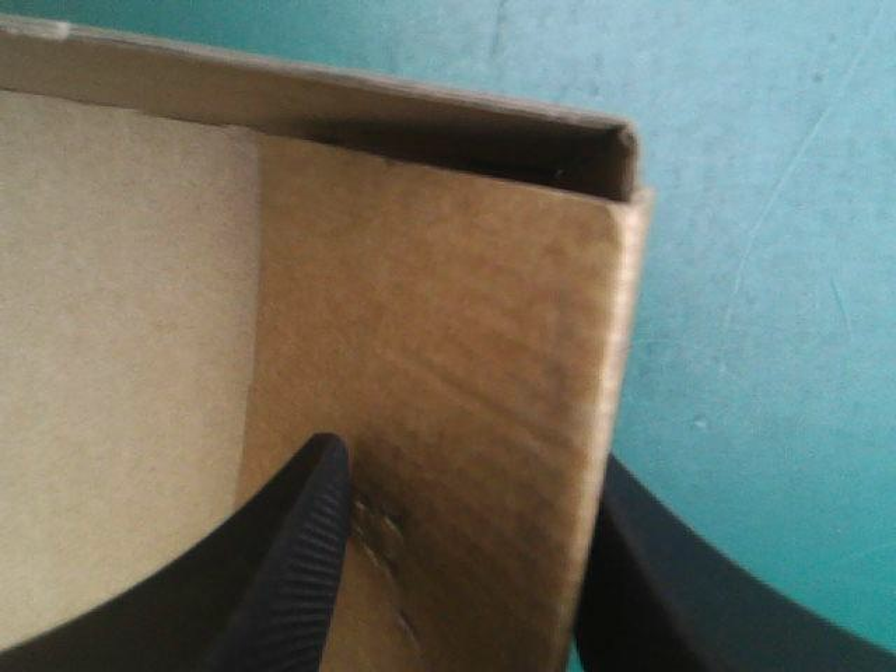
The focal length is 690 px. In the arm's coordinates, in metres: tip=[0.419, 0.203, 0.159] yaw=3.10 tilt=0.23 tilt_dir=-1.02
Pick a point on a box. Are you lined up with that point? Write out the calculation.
Box: at (262, 252)
Going straight down, the gripper lands at: (454, 485)
Offset right in the image ~ -0.057 m
Offset up in the image ~ 0.035 m
Image right, in the arm's axes = (cos(yaw), sin(yaw)) = (cos(3.10), sin(3.10)) = (-0.999, 0.042)
Image up, in the arm's axes = (-sin(yaw), cos(yaw)) = (-0.042, -0.999)
Move = offset right * image right + offset up * image up = -0.057 * (-0.999, 0.042) + 0.035 * (-0.042, -0.999) = (0.055, -0.037) m
Goal = tip + move = (0.419, 0.203) + (0.055, -0.037) = (0.474, 0.166) m
Distance to move = sqrt(0.055**2 + (-0.037)**2) = 0.066 m
Lined up (within 0.02 m)? 0.066 >= 0.02, so no
